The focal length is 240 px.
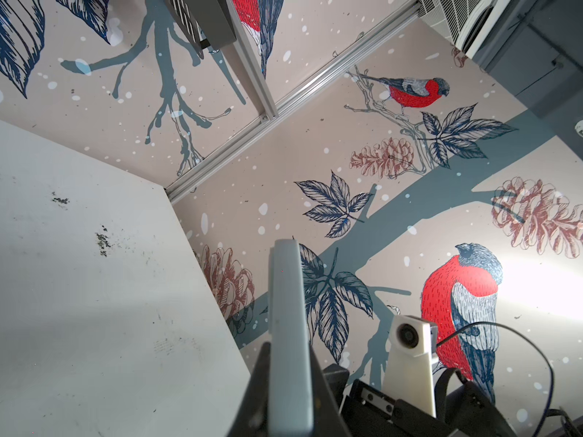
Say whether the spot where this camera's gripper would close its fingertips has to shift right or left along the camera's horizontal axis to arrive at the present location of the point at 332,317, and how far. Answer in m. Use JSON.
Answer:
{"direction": "right", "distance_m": 0.113}

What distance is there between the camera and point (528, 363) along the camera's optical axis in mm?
580

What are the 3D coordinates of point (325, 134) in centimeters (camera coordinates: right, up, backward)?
(10.3, 24.0, -74.4)

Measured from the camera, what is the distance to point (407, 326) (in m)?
0.262

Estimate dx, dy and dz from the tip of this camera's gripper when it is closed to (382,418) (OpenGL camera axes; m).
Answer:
(0.091, -0.132, -0.150)

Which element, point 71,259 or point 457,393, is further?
point 71,259

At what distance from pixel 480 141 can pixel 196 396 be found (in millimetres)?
839

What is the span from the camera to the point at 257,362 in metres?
0.081

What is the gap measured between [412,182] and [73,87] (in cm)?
76.9

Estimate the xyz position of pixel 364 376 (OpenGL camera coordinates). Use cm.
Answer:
(18.4, -37.2, -63.5)

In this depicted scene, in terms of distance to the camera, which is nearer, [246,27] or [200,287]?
[246,27]

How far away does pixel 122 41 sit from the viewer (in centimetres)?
42.2

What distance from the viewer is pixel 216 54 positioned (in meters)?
0.540

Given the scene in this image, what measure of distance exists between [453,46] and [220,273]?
3.011 ft

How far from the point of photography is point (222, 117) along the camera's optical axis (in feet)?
2.280

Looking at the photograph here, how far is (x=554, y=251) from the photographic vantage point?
0.585 metres

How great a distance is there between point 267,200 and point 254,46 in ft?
1.225

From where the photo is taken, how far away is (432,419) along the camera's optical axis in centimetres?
21.7

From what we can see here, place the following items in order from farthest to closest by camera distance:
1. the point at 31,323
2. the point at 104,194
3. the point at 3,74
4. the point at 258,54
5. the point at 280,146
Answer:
the point at 280,146, the point at 258,54, the point at 104,194, the point at 3,74, the point at 31,323

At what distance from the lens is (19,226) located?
1.077 feet

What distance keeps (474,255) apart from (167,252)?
2.466 feet

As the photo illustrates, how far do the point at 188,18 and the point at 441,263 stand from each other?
695 millimetres

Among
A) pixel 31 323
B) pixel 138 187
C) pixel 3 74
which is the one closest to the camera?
pixel 31 323

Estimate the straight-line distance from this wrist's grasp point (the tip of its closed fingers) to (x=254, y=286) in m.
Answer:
0.655

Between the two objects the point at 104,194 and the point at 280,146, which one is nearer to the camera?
the point at 104,194

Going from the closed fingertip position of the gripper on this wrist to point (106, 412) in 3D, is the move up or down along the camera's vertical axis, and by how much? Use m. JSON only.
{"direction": "down", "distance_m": 0.178}

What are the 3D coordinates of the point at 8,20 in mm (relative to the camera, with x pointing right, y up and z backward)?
(-394, 258, -324)
